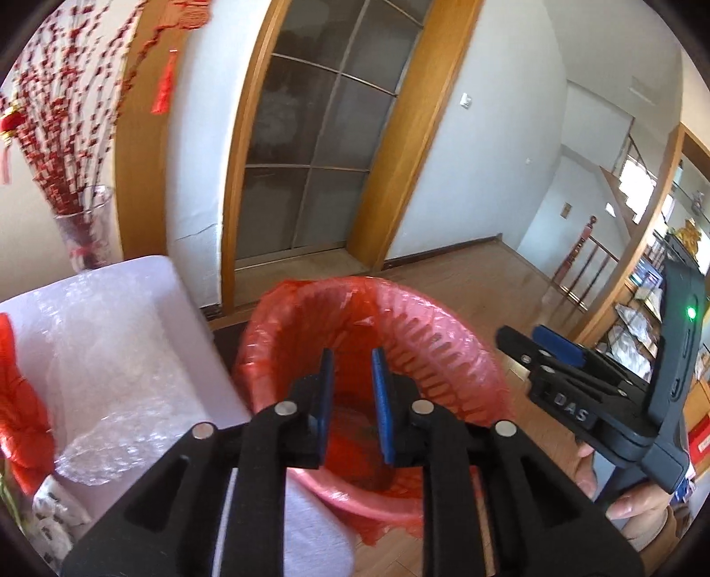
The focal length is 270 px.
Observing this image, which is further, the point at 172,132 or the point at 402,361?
the point at 172,132

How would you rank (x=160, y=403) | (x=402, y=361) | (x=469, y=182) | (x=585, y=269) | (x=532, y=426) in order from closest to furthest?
1. (x=160, y=403)
2. (x=402, y=361)
3. (x=532, y=426)
4. (x=469, y=182)
5. (x=585, y=269)

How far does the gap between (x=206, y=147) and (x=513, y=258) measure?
3.661 meters

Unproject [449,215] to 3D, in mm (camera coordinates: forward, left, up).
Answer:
(2003, -763, 584)

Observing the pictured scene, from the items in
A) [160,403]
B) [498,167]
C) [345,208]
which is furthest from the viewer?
[498,167]

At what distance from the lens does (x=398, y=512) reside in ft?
0.460

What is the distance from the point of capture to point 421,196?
157.7 centimetres

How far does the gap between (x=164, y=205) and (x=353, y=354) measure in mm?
714

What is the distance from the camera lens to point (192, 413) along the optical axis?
166 millimetres

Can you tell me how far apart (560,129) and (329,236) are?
425.2 centimetres

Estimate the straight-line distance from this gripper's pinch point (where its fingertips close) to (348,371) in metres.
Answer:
0.303

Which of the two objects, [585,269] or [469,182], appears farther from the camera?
[585,269]

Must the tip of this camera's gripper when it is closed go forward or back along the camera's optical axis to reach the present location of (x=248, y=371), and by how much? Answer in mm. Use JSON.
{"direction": "forward", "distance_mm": 74}

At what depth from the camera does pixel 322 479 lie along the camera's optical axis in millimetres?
150

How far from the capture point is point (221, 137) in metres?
0.652

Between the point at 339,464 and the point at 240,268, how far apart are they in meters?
1.263

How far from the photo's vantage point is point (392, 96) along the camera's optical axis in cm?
126.3

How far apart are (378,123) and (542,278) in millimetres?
3120

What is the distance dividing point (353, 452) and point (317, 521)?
21.6 cm

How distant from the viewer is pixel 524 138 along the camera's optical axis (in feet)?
6.796

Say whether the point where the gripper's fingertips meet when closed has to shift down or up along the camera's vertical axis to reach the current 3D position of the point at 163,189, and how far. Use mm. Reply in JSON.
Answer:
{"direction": "up", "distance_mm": 325}

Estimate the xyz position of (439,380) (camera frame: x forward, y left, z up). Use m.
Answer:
(0.366, -0.125, -0.130)

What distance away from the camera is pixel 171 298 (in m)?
0.246

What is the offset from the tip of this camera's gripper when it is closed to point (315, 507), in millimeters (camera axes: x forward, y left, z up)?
(10, 25, -113)

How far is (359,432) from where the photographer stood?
375mm

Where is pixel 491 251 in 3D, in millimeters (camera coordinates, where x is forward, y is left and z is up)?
(3050, -1708, 472)

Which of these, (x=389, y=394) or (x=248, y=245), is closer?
(x=389, y=394)
